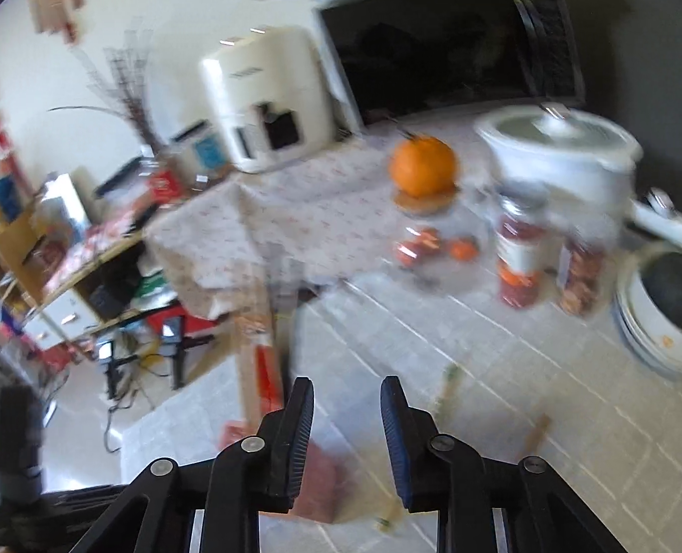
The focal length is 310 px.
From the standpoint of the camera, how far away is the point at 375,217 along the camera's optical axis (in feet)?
2.04

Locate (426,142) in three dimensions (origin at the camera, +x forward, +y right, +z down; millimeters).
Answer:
(313, 93, -151)

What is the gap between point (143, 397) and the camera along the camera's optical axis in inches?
31.94

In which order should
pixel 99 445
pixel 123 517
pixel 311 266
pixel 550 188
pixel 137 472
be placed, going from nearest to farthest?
pixel 123 517
pixel 550 188
pixel 137 472
pixel 311 266
pixel 99 445

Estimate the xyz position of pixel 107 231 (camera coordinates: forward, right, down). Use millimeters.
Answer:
(727, -692, -153)

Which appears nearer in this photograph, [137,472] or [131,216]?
[137,472]

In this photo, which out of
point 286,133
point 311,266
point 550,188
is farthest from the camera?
point 311,266

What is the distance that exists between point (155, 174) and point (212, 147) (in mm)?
146

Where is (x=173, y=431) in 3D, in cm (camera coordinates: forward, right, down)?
(35.7, -24.4, 21.5)

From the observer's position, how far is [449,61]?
15.67 inches

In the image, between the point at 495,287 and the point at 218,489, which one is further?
the point at 495,287

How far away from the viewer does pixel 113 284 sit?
2.624 ft

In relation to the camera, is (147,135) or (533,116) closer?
(533,116)

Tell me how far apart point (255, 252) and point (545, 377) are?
598 mm

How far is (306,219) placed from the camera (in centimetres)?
63.9

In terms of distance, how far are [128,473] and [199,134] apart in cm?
65.1

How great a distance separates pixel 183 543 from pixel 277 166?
2.017 ft

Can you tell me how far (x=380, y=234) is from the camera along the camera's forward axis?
0.63m

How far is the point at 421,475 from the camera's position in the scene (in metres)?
0.06

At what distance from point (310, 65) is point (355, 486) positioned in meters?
0.66

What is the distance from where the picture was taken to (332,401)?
32.4 centimetres

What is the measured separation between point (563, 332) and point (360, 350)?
24.7 cm

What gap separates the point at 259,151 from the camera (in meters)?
0.51
